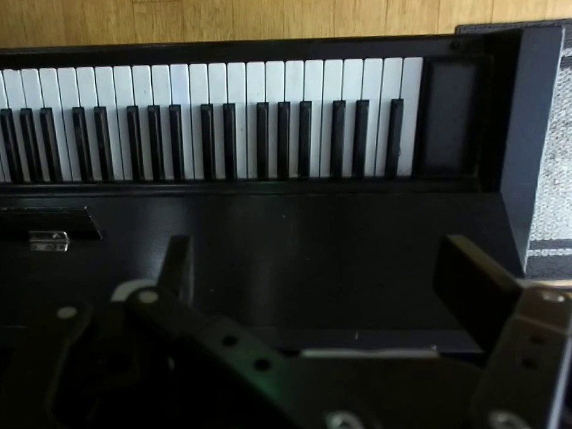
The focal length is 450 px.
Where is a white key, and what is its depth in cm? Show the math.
Position in the image: (412, 63)
Edges: (401, 176), (413, 57)
Span in pixels = √((413 − 401)² + (176 − 57)²) = 120 px
Physical span ≈ 14.4 cm
Distance = focal length × physical span ÷ span in pixels = 450 × 14.4 ÷ 120 = 54.0 cm
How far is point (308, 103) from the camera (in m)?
0.56
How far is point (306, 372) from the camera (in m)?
0.08
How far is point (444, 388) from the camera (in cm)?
8.8
